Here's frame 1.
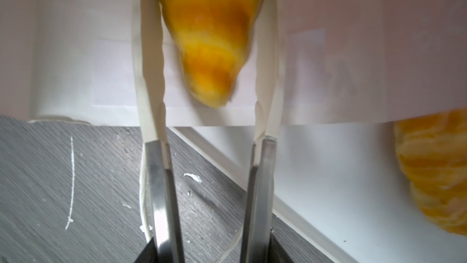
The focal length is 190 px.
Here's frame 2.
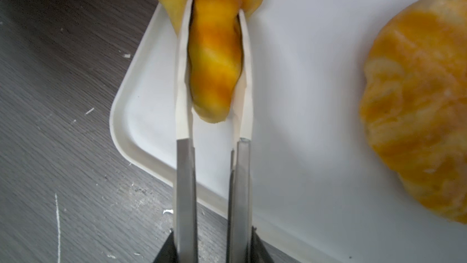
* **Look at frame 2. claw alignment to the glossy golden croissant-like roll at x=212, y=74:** 0 centimetres to the right, 7 centimetres up
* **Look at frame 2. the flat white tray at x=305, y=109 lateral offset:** 7 centimetres to the right
